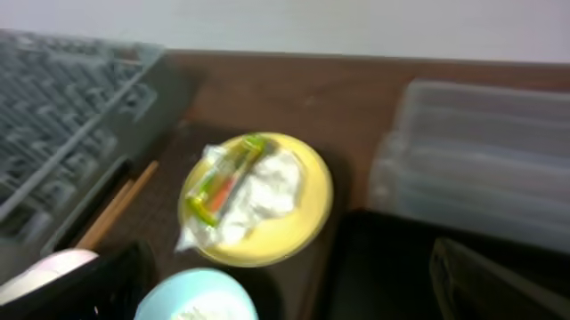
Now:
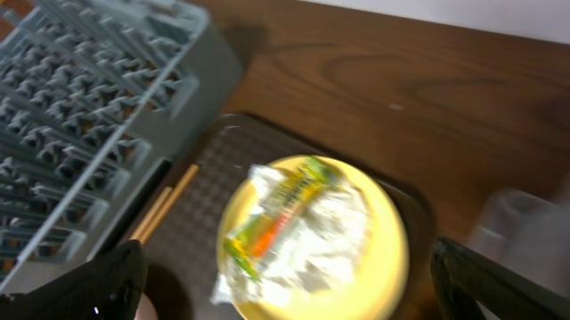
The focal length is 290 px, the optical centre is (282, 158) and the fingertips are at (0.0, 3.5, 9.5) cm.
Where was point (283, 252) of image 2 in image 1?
[237, 203]
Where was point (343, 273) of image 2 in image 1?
[285, 207]
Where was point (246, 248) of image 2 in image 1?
[205, 204]
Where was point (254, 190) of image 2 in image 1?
[208, 164]
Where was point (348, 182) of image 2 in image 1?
[283, 148]
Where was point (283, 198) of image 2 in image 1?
[233, 162]
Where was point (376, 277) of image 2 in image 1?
[311, 205]
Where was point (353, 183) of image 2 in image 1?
[286, 148]
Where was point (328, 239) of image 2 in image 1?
[271, 187]
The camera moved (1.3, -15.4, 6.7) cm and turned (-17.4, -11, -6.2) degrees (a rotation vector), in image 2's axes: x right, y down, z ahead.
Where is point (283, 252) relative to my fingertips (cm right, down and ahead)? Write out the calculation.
Same point in image 1: (237, 203)
Lens distortion: small
Without the rotation = (237, 203) rotated by (17.4, 11, 6.2) degrees = (294, 112)
Disparity in y = 112 - 252 = -140 px
Pixels from centre = 112 - 158 = -46 px
Depth = (focal length * move down - pixels from centre * move ahead) / disparity = (290 * (-15.4) - (-46) * 6.7) / (-140) = (-4466 - (-308.2)) / (-140) = -4157.8 / (-140) = 29.7 cm
Right of the camera = (x - centre x) * depth / focal length = (283 - 282) * 29.7 / 290 = 0.1 cm
Down from the camera = (y - centre y) * depth / focal length = (252 - 158) * 29.7 / 290 = 9.6 cm
From the fingertips = (right, down, depth) - fingertips = (0.1, 9.6, 29.7) - (0.0, 3.5, 9.5) = (0.1, 6.1, 20.2) cm
Between the fingers? no
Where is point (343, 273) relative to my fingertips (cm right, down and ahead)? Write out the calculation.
Same point in image 1: (285, 207)
Lens distortion: small
Without the rotation = (285, 207) rotated by (17.4, 11, 6.2) degrees = (341, 121)
Disparity in y = 121 - 273 = -152 px
Pixels from centre = 121 - 158 = -37 px
Depth = (focal length * move down - pixels from centre * move ahead) / disparity = (290 * (-15.4) - (-37) * 6.7) / (-152) = (-4466 - (-247.9)) / (-152) = -4218.1 / (-152) = 27.8 cm
Right of the camera = (x - centre x) * depth / focal length = (343 - 282) * 27.8 / 290 = 5.8 cm
Down from the camera = (y - centre y) * depth / focal length = (273 - 158) * 27.8 / 290 = 11.0 cm
From the fingertips = (right, down, depth) - fingertips = (5.8, 11.0, 27.8) - (0.0, 3.5, 9.5) = (5.8, 7.5, 18.3) cm
Between the fingers? no
